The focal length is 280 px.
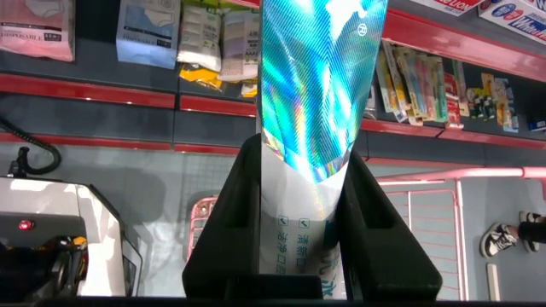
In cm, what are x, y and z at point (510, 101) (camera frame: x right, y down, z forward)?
(92.5, -20.6, 105.1)

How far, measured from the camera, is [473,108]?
0.984m

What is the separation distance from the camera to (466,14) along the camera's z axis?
38.7 centimetres

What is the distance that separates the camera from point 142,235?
1.053m

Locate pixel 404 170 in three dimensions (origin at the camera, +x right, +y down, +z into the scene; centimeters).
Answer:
(69.5, 7.6, 141.8)

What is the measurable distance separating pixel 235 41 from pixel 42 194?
70.5cm

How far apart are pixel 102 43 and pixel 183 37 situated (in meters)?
0.173

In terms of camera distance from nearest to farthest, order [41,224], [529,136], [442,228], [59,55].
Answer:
[59,55], [41,224], [529,136], [442,228]

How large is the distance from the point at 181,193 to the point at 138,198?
6.07 inches

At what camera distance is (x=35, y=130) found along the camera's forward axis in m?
0.898

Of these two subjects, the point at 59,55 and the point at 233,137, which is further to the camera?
the point at 233,137

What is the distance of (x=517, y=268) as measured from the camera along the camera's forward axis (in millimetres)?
1638

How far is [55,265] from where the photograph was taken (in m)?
0.752

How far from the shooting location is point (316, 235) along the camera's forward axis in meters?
0.095

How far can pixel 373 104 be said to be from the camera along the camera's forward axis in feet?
2.666

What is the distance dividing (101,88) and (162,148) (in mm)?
461

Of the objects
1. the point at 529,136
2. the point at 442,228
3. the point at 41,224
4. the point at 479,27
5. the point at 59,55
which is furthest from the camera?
the point at 442,228

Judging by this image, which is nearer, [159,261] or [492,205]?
[159,261]

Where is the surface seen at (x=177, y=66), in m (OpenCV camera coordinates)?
(-0.215, -0.207, 0.651)

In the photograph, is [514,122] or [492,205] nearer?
[514,122]

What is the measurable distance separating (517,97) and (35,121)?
5.667 feet

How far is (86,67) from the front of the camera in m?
0.593

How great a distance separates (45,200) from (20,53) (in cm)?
44.8
